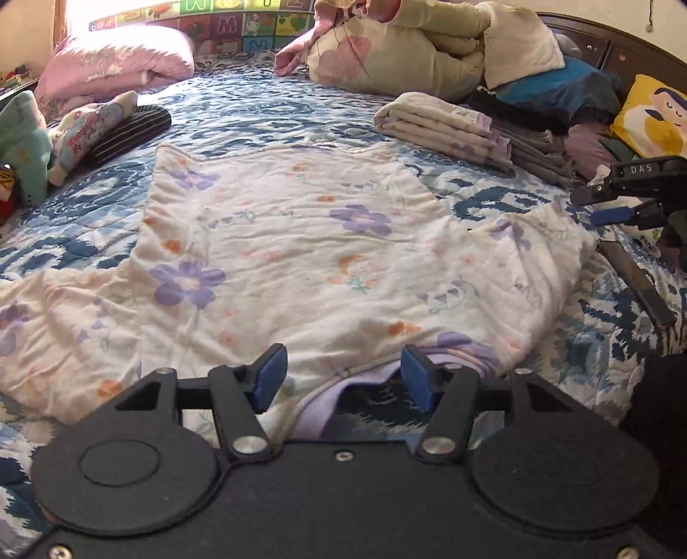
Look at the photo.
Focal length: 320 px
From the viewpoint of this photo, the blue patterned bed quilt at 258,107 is 613 millimetres away.
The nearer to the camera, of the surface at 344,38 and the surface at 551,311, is the surface at 551,311.
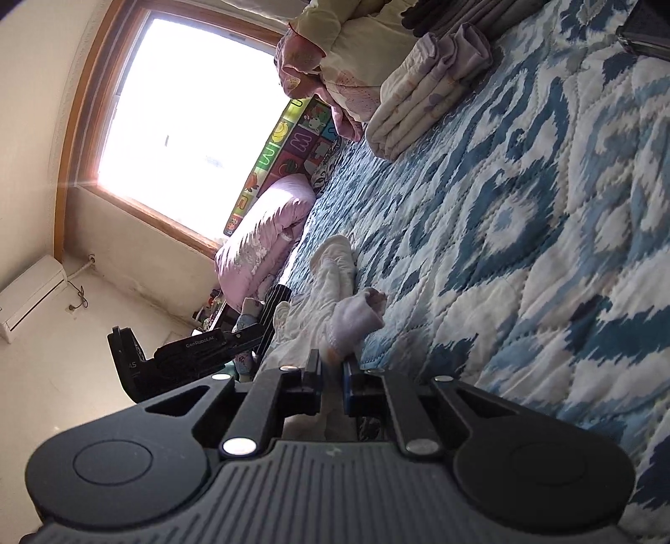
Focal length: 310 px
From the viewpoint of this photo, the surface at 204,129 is 1686 millimetres away.
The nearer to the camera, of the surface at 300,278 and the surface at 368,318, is the surface at 368,318.
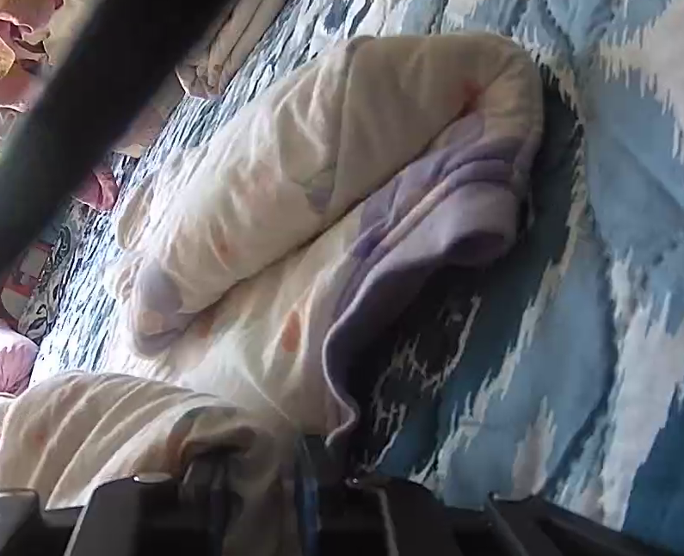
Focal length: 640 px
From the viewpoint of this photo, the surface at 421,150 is 141 millimetres away.
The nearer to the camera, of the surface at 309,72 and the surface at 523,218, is the surface at 523,218.
